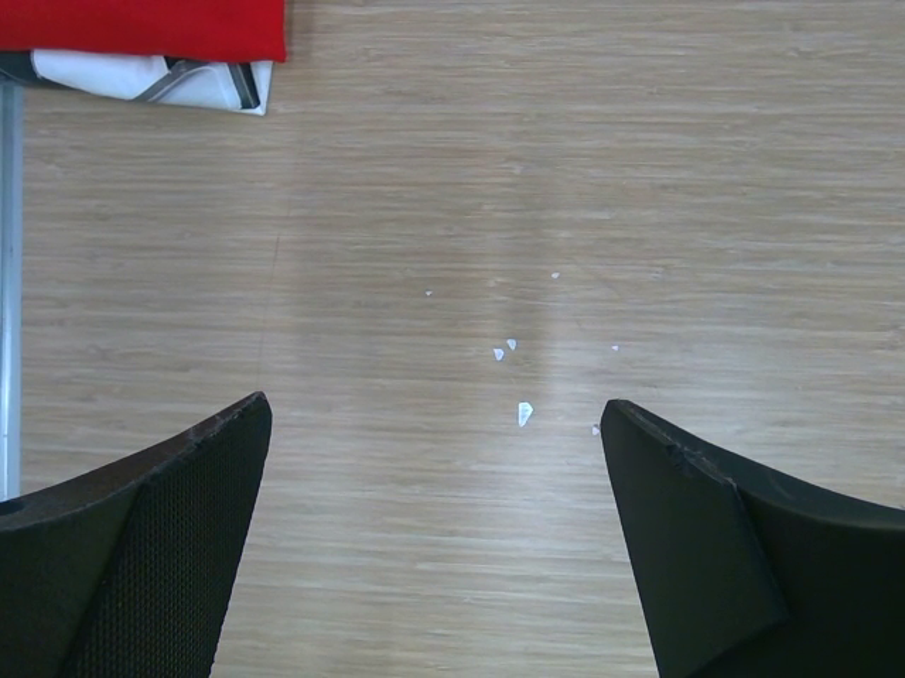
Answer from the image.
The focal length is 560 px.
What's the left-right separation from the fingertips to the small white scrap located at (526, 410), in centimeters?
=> Taken left-right from the claw, the small white scrap located at (526, 410) is located 5.1 centimeters to the right.
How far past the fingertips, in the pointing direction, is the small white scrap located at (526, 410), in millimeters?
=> The forward offset of the small white scrap located at (526, 410) from the gripper's fingertips along the gripper's axis is 113 millimeters.
